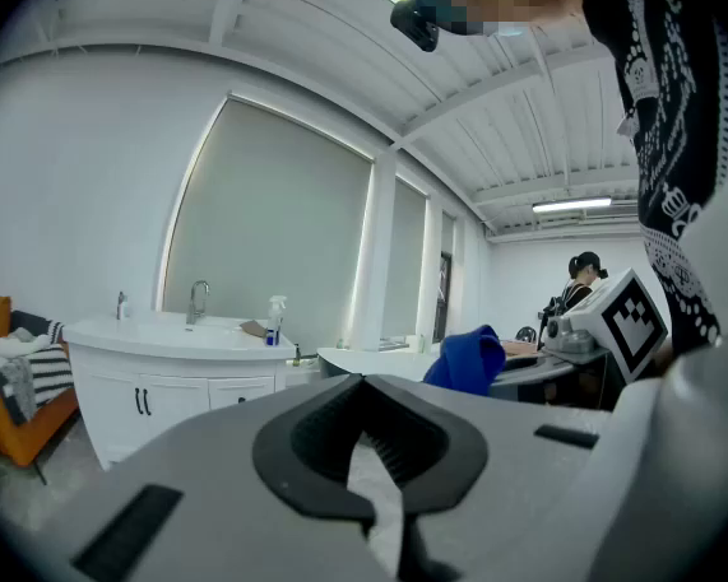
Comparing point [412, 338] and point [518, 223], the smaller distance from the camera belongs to point [412, 338].
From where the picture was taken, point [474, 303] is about 336 cm away.
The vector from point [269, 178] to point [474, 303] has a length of 373 cm.
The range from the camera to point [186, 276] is 103 cm.
